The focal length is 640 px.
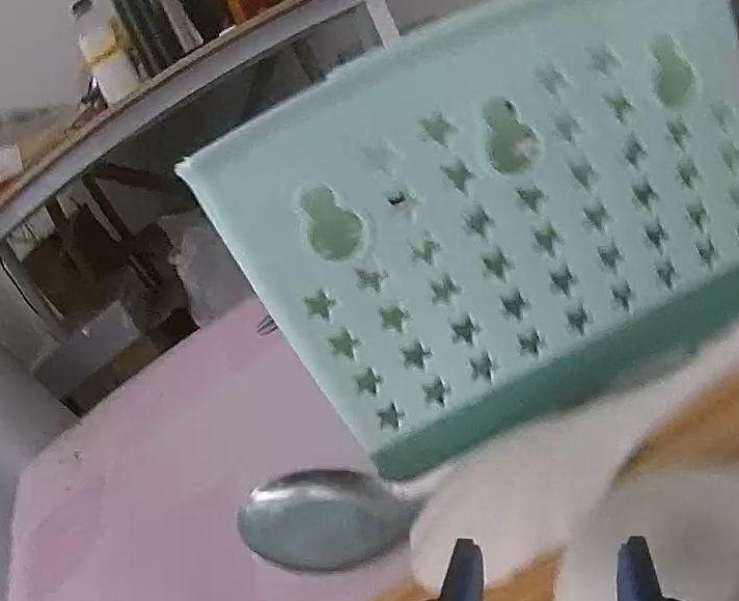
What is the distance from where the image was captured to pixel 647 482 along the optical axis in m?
0.16

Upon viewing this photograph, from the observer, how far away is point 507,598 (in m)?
0.16

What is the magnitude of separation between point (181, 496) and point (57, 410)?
0.83 metres

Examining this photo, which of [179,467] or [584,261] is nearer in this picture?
[584,261]

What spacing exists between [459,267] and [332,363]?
5.2 centimetres

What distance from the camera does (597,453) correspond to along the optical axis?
0.594 ft

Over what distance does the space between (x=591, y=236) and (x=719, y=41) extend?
0.270 feet

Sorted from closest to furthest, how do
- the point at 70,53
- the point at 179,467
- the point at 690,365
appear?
the point at 690,365 < the point at 179,467 < the point at 70,53

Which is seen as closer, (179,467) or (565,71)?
(565,71)

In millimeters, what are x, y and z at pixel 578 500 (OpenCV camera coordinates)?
(59, 57, 170)

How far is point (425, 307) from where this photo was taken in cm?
20.7

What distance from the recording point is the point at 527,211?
0.20m

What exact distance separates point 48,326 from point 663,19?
1.89 metres

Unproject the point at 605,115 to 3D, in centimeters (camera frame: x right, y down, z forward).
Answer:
(7.1, -6.0, 18.7)

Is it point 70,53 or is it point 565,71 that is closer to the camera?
point 565,71

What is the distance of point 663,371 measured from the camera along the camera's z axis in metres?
0.21

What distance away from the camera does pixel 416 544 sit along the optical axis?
0.623ft

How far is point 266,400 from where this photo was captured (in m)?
0.35

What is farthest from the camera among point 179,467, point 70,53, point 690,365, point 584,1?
point 70,53

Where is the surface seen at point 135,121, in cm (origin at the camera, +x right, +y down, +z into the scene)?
(-40.7, -30.4, 100.4)

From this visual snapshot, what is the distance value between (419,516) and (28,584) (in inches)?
11.24

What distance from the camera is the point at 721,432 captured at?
0.551 feet

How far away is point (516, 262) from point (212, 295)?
1.32 meters
